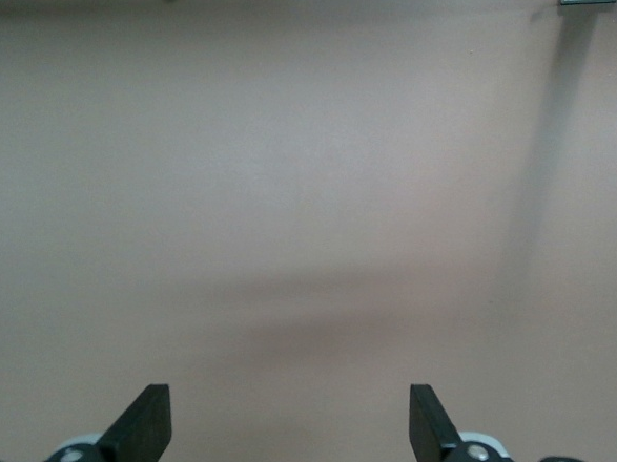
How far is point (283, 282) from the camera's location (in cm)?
57.8

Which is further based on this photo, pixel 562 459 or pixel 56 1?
pixel 56 1

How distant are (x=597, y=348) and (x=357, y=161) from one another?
0.452m

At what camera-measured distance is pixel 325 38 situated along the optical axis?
1.832ft

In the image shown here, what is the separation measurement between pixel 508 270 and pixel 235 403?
441 millimetres

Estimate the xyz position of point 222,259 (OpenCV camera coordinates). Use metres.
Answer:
(-0.121, 0.041, 0.574)

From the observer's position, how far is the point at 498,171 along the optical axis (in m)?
0.569

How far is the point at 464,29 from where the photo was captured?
55.6 centimetres

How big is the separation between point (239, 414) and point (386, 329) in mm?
250

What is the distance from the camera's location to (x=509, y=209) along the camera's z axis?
57.2 centimetres

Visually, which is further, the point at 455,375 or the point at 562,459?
the point at 455,375

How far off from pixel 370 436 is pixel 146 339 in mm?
358

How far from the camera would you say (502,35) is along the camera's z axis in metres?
0.556

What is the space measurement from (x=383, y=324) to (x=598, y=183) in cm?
37.0

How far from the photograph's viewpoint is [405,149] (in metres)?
0.565

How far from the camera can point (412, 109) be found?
562 mm

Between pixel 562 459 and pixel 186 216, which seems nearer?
pixel 562 459

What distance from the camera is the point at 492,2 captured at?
0.554 metres

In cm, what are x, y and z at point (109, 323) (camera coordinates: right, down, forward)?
(-28.3, 13.3, 58.1)

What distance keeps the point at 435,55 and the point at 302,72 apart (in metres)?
0.185

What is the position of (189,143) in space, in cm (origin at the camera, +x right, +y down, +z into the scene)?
(-16.3, -12.0, 56.5)
